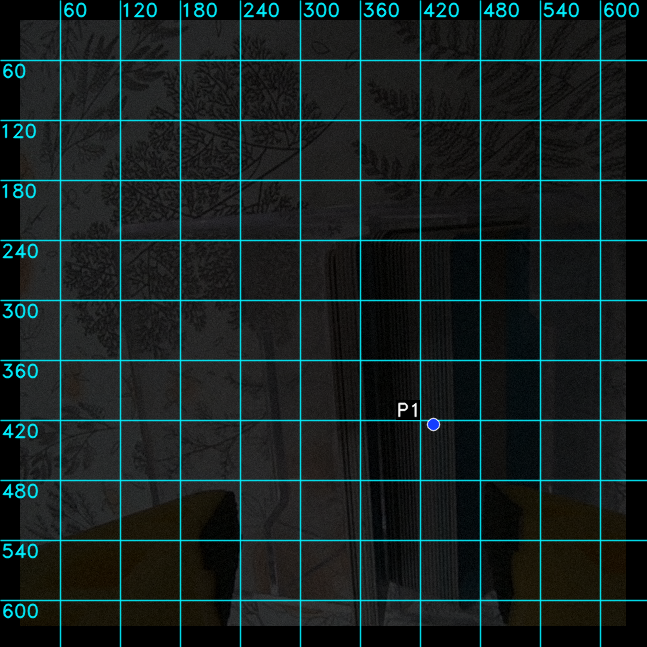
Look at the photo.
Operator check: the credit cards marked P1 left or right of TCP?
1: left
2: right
2
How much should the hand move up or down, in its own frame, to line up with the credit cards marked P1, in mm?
up by 1 mm
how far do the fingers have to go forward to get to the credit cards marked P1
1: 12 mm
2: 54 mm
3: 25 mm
3
